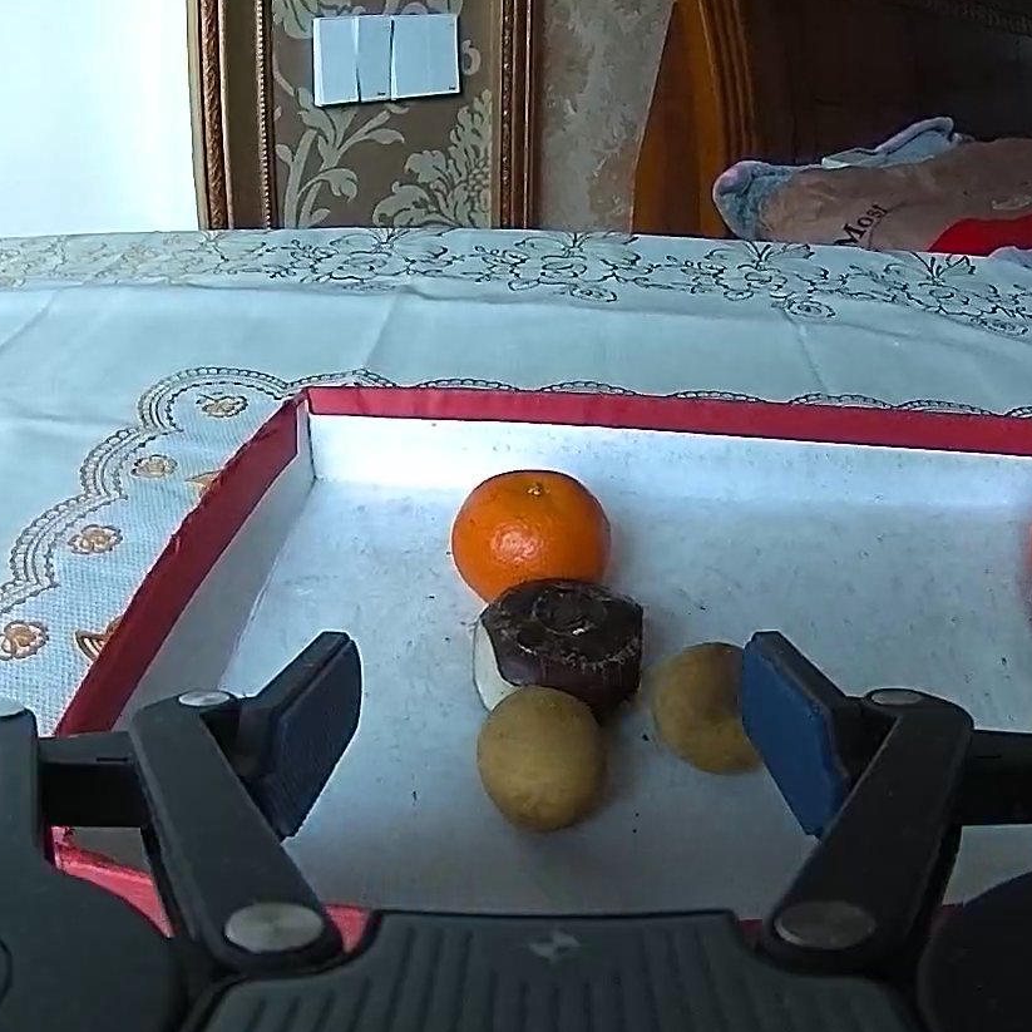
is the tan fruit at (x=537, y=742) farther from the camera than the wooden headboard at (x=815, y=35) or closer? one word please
closer
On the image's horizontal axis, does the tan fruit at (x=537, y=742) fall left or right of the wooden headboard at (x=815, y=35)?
left
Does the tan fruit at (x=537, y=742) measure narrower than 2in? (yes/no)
yes
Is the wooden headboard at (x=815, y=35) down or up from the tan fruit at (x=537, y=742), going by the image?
up
